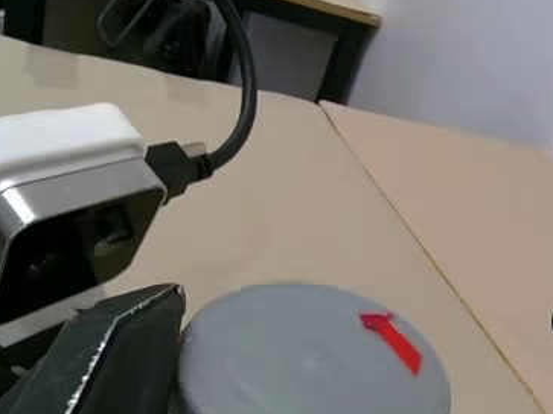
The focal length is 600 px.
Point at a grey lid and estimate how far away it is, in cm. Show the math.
Pixel: (299, 408)
Edges: (178, 389), (449, 402)
Span in the image = √((449 − 178)² + (402 − 389)²) = 271 px
Physical span ≈ 4.2 cm
Distance from the camera = focal length × physical span / span in the image = 600 × 4.2 / 271 = 9.3 cm
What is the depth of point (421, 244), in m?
0.514
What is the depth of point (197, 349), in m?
0.087
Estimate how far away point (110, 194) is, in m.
0.136
